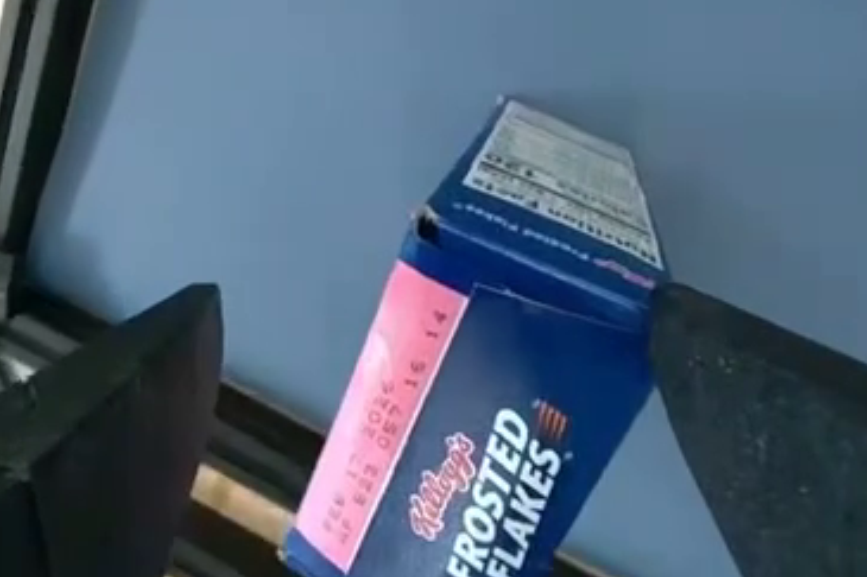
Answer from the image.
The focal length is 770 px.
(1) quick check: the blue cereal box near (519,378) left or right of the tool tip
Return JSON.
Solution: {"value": "right"}
